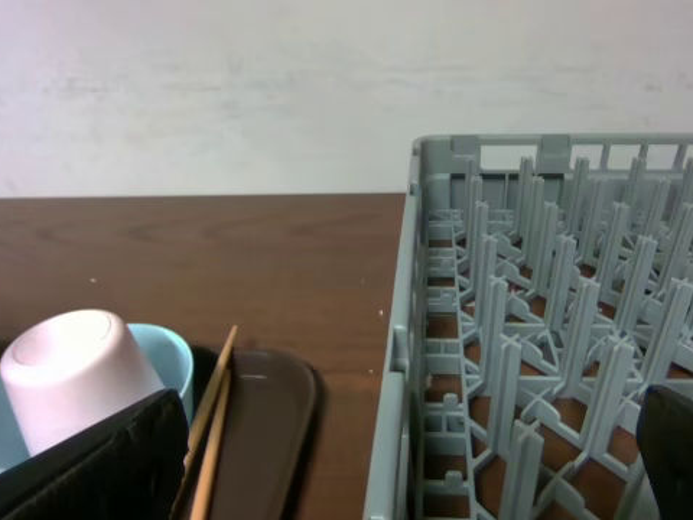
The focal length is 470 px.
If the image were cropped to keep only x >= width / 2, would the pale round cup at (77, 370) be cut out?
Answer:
yes
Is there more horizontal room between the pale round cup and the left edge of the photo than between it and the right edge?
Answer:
no
